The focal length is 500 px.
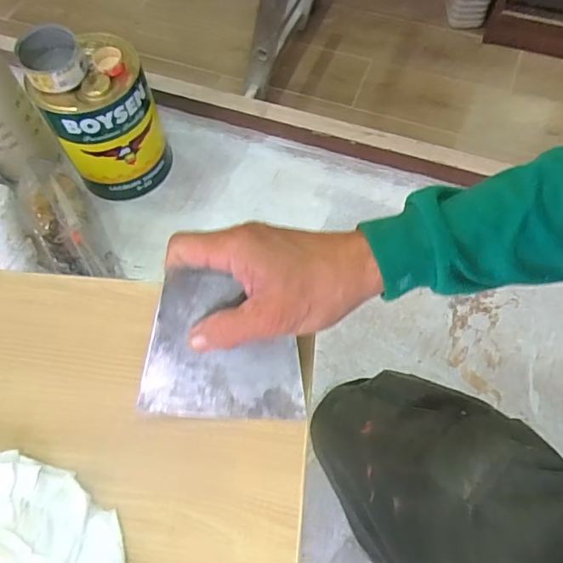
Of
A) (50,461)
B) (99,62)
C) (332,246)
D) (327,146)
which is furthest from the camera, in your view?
(327,146)

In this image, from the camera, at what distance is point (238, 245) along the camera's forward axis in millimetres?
284

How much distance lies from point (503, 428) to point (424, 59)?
4.209 feet

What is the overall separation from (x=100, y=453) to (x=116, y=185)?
1.927ft

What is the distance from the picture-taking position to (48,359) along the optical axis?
13.81 inches

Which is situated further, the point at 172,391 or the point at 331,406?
the point at 331,406

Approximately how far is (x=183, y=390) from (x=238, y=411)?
0.126 feet

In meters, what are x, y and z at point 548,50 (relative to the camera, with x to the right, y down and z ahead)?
(0.776, -0.672, 1.442)

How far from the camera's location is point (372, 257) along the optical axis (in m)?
0.29

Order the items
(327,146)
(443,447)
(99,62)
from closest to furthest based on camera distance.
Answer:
1. (443,447)
2. (99,62)
3. (327,146)

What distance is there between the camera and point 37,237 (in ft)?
2.38

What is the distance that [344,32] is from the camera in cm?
153.0

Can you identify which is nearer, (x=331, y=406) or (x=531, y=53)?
(x=331, y=406)

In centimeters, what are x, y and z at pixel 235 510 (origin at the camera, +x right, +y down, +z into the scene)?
(-2.8, 14.1, 30.4)

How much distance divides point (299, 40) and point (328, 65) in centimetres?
20.5

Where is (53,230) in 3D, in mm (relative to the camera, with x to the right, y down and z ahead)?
(-348, -77, 756)

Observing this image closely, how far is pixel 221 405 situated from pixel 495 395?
48.9cm

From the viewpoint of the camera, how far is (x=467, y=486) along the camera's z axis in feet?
1.31

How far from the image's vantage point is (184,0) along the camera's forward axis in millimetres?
1642

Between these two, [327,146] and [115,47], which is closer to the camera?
[115,47]

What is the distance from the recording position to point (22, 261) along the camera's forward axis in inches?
27.28

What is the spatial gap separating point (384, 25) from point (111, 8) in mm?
856

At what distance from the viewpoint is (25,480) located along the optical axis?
306 mm
